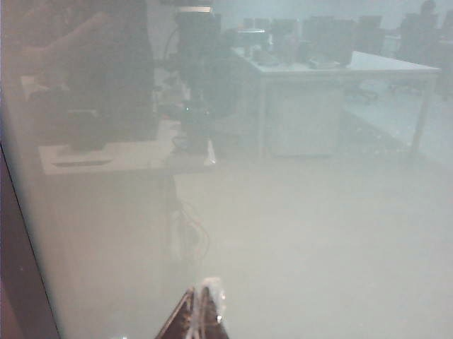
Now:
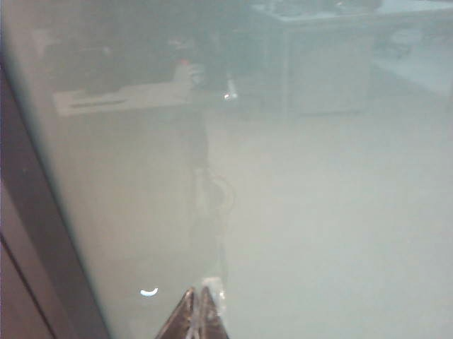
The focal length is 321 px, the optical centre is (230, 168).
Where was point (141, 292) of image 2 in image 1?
out of view
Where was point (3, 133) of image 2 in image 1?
[7, 243]
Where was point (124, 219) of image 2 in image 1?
[108, 309]
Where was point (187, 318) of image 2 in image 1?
on the gripper
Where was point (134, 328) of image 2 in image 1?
out of view
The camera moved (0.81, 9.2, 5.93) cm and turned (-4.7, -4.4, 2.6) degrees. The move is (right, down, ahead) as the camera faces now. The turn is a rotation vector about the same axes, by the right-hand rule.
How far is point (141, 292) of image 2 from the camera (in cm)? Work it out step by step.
Same point in image 1: out of view, so can't triangulate
Estimated depth ≈ 42.9 cm
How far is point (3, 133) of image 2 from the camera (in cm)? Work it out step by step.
Same point in image 1: (7, 243)
Lens distortion: small
Corrected for the turn = (7, 243) rotated by (4.7, 4.4, -2.6) degrees = (48, 222)
Shift in y = 222 − 133 = 89 px
Pixels from centre = 222 − 168 = 54 px
Depth = (focal length × move down − pixels from centre × move ahead) ÷ shift = (321 × 9.2 − 54 × 5.93) ÷ 89 = (2953.2 − 320.22) ÷ 89 = 2632.98 ÷ 89 = 29.6 cm
